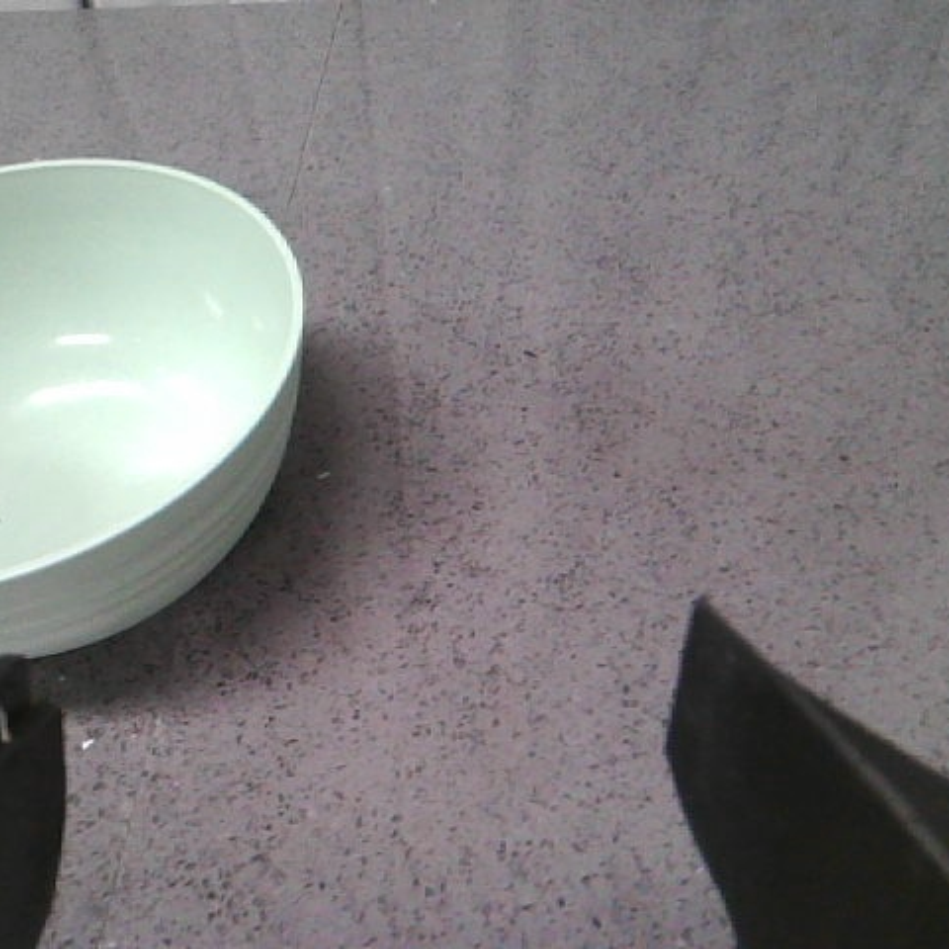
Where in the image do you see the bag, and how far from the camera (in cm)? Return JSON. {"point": null, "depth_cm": null}
